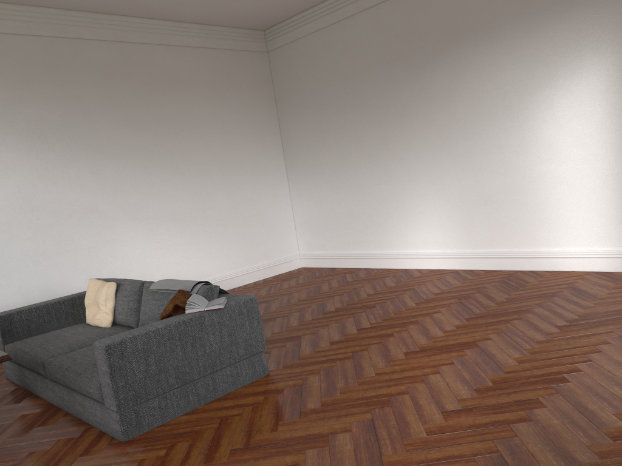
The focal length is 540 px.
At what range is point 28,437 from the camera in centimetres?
374

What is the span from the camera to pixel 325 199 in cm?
865

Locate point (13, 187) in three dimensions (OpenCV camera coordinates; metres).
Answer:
(-3.45, -0.66, 6.23)

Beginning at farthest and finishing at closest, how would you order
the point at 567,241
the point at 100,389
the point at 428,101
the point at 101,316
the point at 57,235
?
1. the point at 428,101
2. the point at 57,235
3. the point at 567,241
4. the point at 101,316
5. the point at 100,389

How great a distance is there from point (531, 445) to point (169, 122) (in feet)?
21.2

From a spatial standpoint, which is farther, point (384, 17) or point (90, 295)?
point (384, 17)

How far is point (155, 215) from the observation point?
747 centimetres

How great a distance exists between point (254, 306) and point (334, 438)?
1.41 meters

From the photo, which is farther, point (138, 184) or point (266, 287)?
point (266, 287)

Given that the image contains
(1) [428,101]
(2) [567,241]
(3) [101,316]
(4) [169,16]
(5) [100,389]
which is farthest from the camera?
(4) [169,16]

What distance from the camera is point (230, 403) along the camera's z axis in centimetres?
379

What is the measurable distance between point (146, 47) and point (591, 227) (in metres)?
6.10

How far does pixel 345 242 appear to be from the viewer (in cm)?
851

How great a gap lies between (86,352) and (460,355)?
2.90m

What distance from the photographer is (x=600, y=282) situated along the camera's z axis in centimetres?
545

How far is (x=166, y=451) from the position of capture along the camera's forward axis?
3218mm

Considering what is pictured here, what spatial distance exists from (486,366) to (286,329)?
7.52ft

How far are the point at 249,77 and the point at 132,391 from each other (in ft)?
20.8

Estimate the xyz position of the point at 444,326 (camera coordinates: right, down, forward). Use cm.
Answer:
(120, 73, 481)

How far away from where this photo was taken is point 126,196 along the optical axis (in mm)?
7180

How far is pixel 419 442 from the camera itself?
2.87m

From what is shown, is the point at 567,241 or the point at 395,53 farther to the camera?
the point at 395,53

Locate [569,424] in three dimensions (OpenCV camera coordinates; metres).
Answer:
(1.35, 0.94, 2.82)
